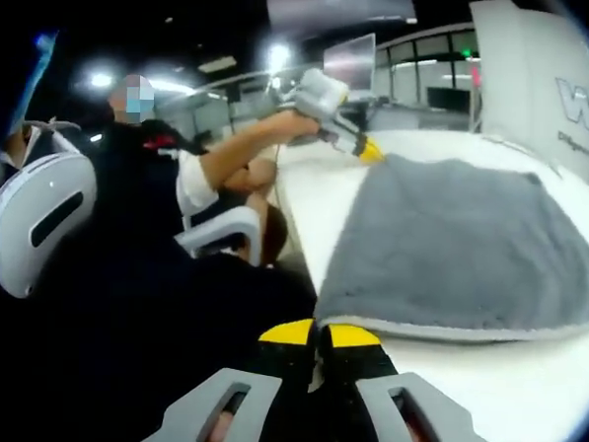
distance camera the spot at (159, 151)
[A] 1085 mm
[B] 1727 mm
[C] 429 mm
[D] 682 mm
D
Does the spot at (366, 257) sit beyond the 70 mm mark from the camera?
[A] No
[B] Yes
B
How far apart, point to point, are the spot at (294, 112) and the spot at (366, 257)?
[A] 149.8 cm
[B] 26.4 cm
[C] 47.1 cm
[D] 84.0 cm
B
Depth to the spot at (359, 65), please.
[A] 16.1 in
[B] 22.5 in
B
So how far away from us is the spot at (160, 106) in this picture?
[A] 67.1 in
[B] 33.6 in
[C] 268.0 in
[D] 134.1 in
D
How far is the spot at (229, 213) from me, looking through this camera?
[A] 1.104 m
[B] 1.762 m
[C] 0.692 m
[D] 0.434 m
D
